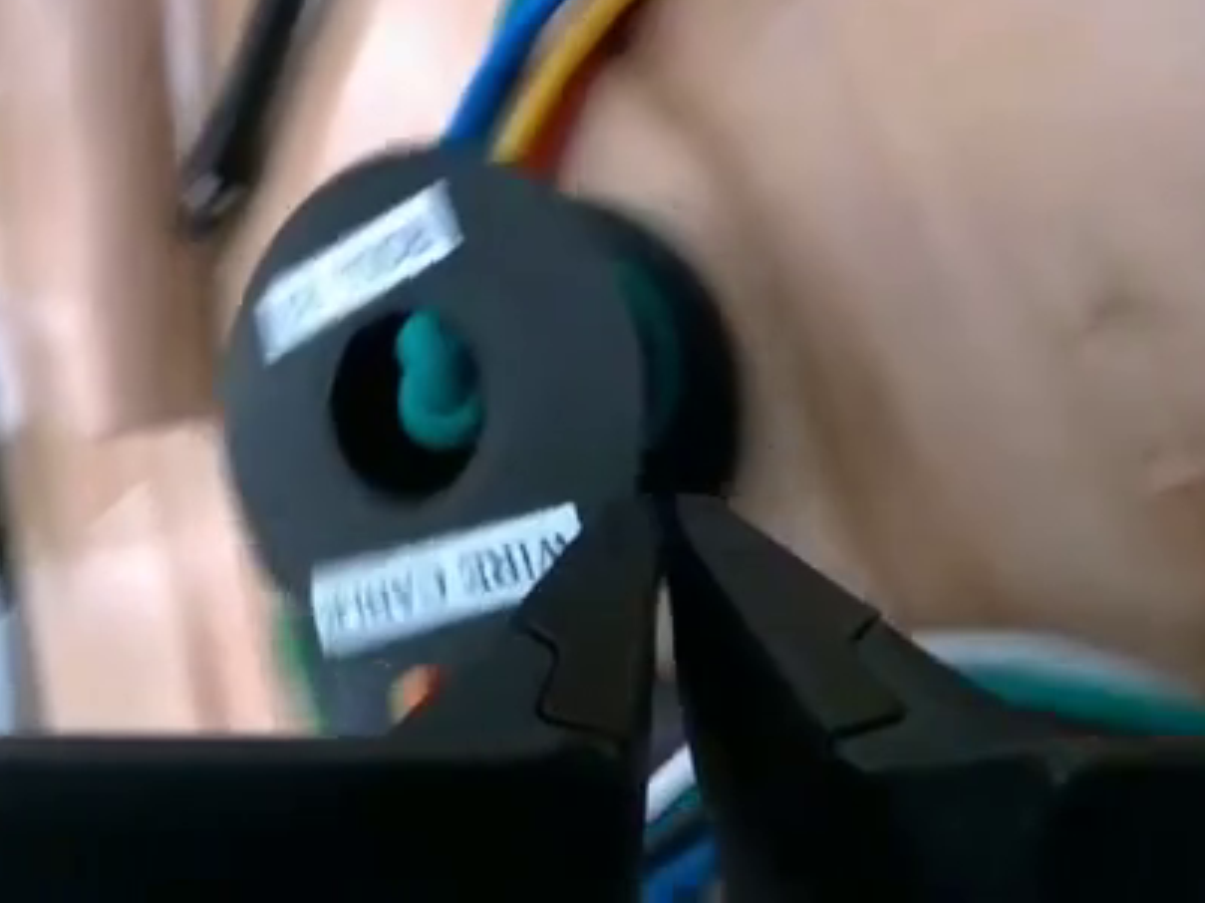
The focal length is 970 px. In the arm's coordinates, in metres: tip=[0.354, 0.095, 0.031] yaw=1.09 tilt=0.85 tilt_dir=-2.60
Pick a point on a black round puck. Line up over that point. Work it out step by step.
Black round puck: pixel (444, 381)
Where the gripper would land: (807, 502)
Error right in the picture ≈ -0.028 m
Error up in the picture ≈ 0.017 m
Picture right, in the arm's axes = (cos(yaw), sin(yaw)) = (cos(1.09), sin(1.09)) = (0.462, 0.887)
Picture up, in the arm's axes = (-sin(yaw), cos(yaw)) = (-0.887, 0.462)
Move = error right × picture right + error up × picture up = -0.028 × (0.462, 0.887) + 0.017 × (-0.887, 0.462) = (-0.028, -0.017) m
New position = tip + move = (0.354, 0.095) + (-0.028, -0.017) = (0.326, 0.078) m
Length of the move = √((-0.028)² + (-0.017)²) = 0.033 m
Lined up to begin with (within 0.02 m)? 0.033 ≥ 0.02, so no
